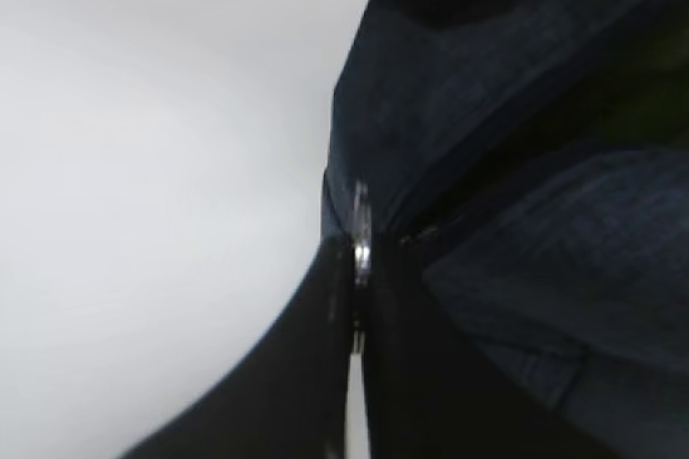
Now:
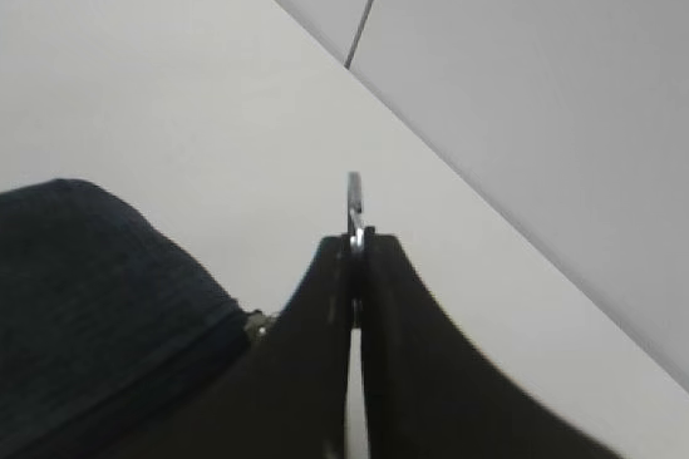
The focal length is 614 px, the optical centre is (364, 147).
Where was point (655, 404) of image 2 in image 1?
out of view
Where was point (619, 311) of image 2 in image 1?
out of view
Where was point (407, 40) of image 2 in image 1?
out of view
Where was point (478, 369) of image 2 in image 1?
on the gripper
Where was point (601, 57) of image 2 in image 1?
out of view
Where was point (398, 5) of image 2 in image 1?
out of view
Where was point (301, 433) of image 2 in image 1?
on the gripper
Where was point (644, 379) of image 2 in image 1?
out of view
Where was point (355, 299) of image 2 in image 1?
on the gripper
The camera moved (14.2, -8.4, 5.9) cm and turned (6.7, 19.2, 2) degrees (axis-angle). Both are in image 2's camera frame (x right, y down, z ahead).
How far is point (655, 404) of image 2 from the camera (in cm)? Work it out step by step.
Same point in image 1: out of view, so can't triangulate
Depth by eye ≈ 37.2 cm
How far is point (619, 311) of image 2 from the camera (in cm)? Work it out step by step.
Same point in image 1: out of view, so can't triangulate
Depth by eye ≈ 41.8 cm
